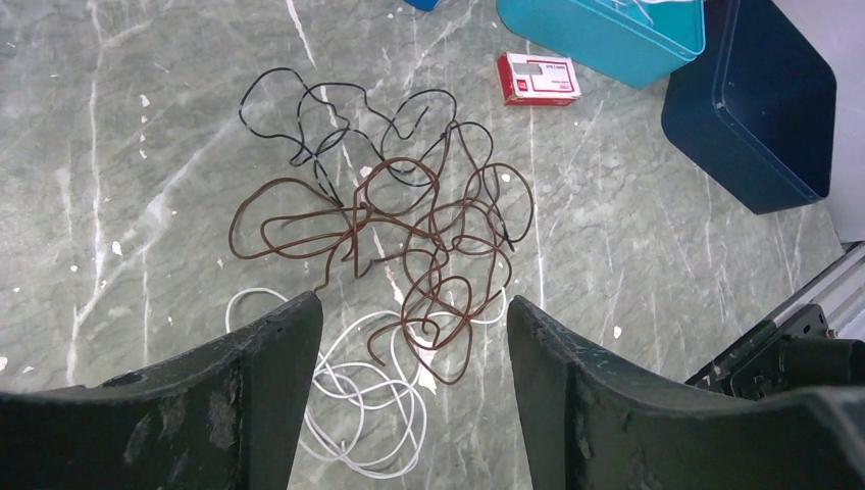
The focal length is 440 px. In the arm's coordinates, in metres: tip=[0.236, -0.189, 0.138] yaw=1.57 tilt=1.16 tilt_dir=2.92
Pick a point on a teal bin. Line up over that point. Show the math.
Teal bin: at (602, 33)
Where the gripper would land: (325, 319)
Gap right in the image ≈ 0.201 m
Gap up in the image ≈ 0.237 m
Image right, in the arm's axes = (cos(yaw), sin(yaw)) = (cos(1.57), sin(1.57)) = (0.001, 1.000)
Image up, in the arm's axes = (-sin(yaw), cos(yaw)) = (-1.000, 0.001)
Move = gap right · image right + gap up · image up = 0.201 · (0.001, 1.000) + 0.237 · (-1.000, 0.001) = (-0.237, 0.201) m
New position = tip + move = (0.236, -0.189) + (-0.237, 0.201) = (-0.001, 0.012) m
Distance to move = √((-0.237)² + 0.201²) = 0.311 m
Lined up already (within 0.02 m)? 0.311 ≥ 0.02, so no
